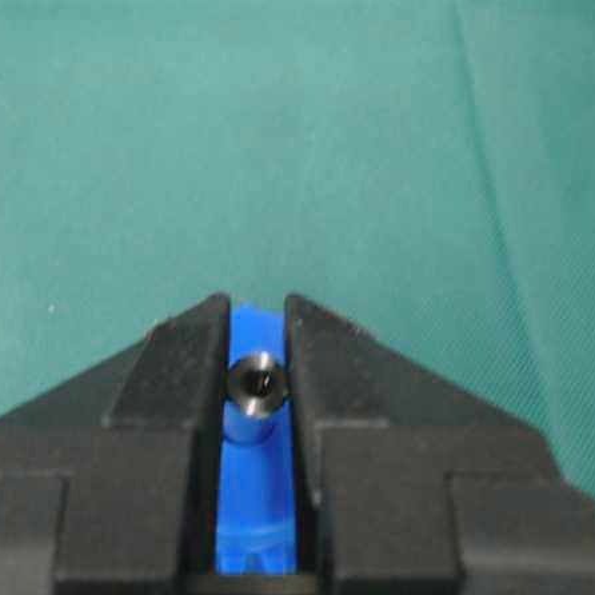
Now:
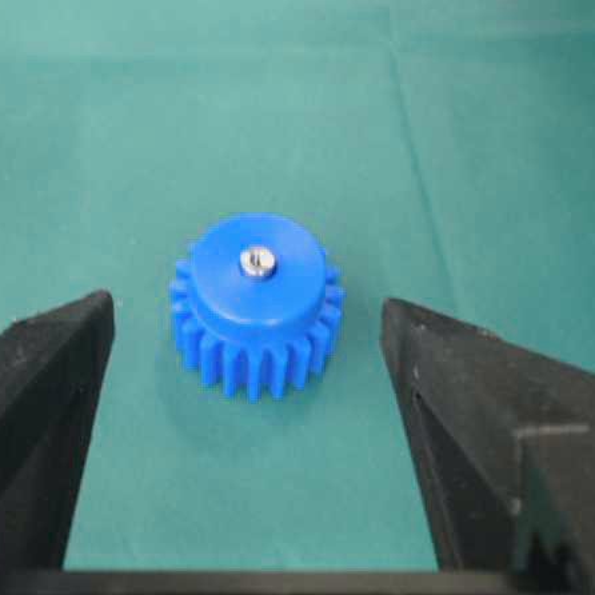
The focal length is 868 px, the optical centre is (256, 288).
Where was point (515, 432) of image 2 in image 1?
on the gripper
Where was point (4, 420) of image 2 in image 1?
on the gripper
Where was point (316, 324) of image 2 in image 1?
hidden
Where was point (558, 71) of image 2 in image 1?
out of view
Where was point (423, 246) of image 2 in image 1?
[496, 318]
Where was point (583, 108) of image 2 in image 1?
out of view
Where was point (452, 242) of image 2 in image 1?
[539, 313]
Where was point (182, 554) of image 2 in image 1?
out of view
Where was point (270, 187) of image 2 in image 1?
[270, 215]
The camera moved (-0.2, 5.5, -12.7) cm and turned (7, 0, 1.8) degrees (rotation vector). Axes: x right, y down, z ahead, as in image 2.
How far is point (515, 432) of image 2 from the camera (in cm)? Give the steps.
Match in image 1: it moves with the camera, so can't triangulate
Depth by eye ≈ 10.0 cm
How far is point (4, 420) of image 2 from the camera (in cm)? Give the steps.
Match in image 1: it moves with the camera, so can't triangulate
Depth by eye ≈ 10.1 cm
